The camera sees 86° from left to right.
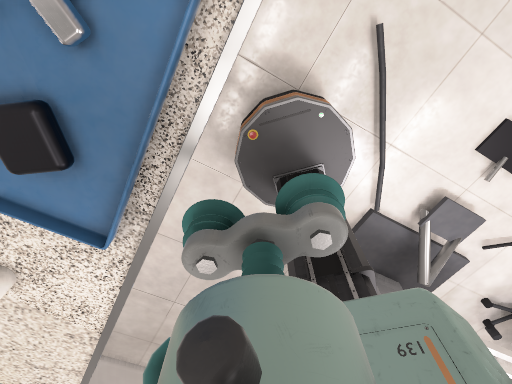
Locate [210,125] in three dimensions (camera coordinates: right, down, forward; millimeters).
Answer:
(-242, -354, 1453)

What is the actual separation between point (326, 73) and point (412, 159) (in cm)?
70.6

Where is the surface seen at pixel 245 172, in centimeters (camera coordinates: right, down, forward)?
(-5.0, -9.3, 130.7)

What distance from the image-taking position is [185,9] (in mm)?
453

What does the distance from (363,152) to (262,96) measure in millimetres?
643

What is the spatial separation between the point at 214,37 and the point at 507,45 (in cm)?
152.3

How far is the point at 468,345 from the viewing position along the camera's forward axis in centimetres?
34.2

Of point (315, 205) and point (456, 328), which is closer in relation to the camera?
point (315, 205)

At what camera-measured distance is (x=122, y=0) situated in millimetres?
447

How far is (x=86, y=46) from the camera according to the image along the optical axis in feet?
1.57

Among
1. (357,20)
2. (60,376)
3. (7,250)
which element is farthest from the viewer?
(357,20)

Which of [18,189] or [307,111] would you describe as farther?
[307,111]

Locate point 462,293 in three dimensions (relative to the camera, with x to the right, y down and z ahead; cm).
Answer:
(158.3, 77.8, 209.1)

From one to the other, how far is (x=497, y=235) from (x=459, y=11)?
1.43m

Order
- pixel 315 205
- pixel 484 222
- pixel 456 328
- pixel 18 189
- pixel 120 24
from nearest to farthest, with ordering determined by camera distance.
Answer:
pixel 315 205, pixel 456 328, pixel 120 24, pixel 18 189, pixel 484 222

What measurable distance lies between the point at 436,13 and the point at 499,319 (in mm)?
2338

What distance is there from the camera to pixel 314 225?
0.10 m

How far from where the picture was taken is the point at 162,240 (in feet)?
6.03

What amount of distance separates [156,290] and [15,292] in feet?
4.44

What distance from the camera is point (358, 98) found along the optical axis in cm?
138.3

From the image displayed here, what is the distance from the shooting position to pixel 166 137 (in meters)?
0.57

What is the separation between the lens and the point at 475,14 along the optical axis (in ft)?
3.96

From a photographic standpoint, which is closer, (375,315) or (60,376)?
(375,315)
